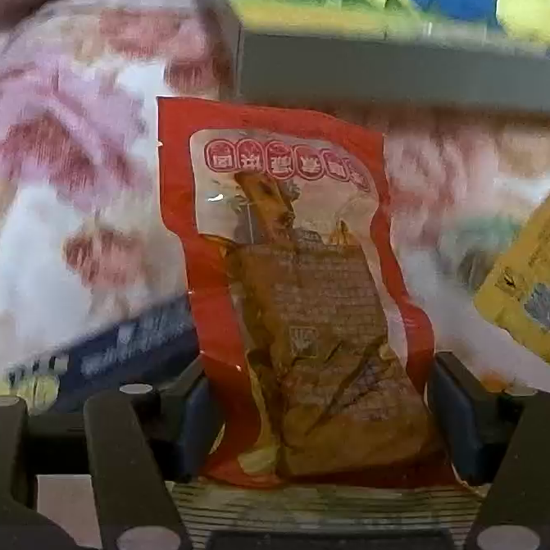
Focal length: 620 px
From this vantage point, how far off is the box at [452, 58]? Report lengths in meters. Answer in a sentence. In camera coordinates, the box at [452, 58] has a depth of 0.28 m.
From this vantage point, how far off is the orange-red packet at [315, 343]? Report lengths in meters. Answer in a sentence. In camera coordinates, the orange-red packet at [315, 343] has a depth of 0.13 m.
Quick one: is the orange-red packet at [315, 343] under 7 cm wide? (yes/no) yes
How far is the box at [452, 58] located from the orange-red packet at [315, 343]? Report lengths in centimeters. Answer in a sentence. The vector from the box at [452, 58] to the orange-red packet at [315, 343] has a length of 19 cm.
